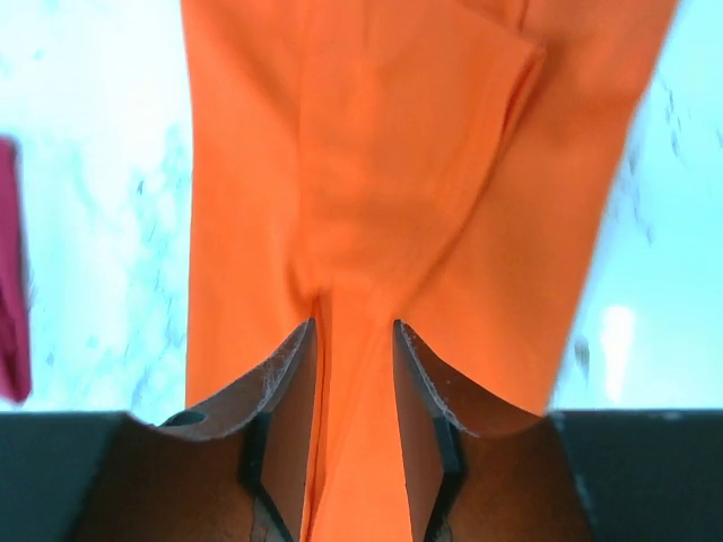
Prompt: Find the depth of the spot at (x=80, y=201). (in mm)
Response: ~338 millimetres.

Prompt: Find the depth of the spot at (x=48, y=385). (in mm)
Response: ~390 millimetres.

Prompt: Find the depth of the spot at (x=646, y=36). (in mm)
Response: ~180 millimetres.

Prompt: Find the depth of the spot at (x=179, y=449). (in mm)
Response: ~43 millimetres.

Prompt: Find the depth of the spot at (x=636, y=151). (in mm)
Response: ~188 millimetres.

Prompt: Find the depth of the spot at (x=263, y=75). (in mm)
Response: ~245 millimetres.

